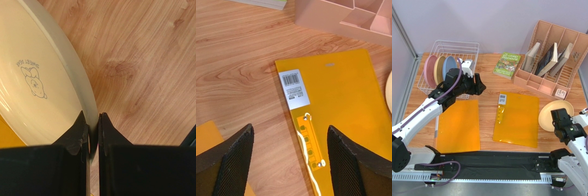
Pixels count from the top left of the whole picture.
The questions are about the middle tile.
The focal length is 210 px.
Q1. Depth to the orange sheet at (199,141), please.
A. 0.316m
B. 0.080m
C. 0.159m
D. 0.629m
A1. A

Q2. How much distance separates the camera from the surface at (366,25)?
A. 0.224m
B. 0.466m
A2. B

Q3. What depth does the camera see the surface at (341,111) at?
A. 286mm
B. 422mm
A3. B

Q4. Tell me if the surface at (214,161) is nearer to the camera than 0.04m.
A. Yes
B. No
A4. B

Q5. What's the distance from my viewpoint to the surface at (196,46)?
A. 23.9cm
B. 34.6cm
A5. B

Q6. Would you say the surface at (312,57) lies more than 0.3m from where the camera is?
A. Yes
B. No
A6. A

